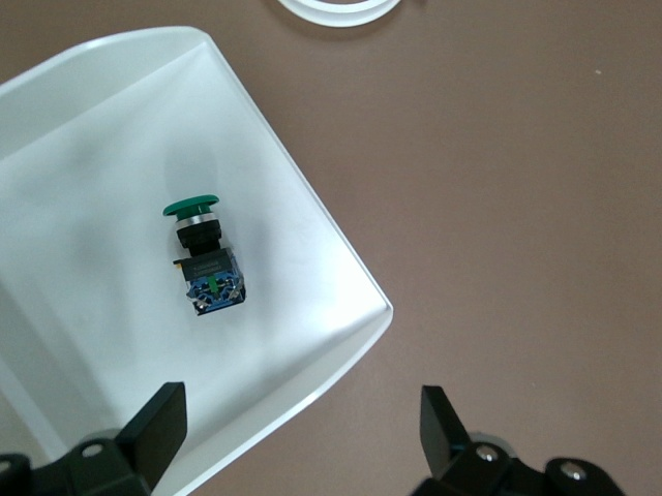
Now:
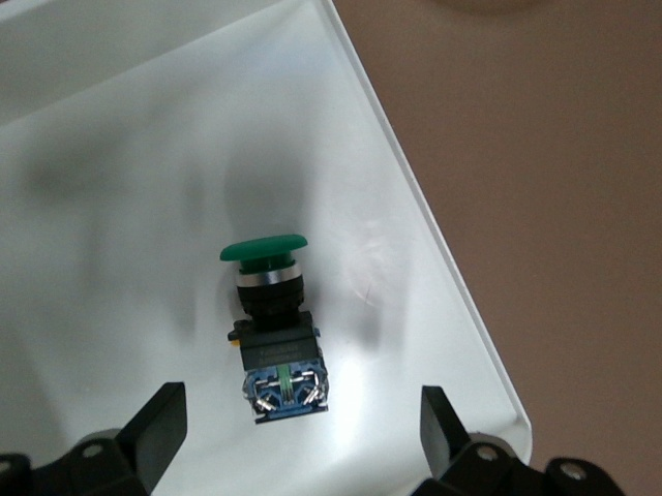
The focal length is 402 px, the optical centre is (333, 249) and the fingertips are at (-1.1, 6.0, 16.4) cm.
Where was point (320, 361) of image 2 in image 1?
[235, 270]
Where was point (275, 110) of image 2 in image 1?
[191, 125]
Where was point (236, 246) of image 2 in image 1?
[172, 205]
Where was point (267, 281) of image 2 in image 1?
[192, 222]
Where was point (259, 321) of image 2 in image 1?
[191, 249]
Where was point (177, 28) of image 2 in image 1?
[106, 84]
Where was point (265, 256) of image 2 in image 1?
[189, 208]
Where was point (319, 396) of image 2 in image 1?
[236, 293]
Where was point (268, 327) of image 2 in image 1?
[197, 252]
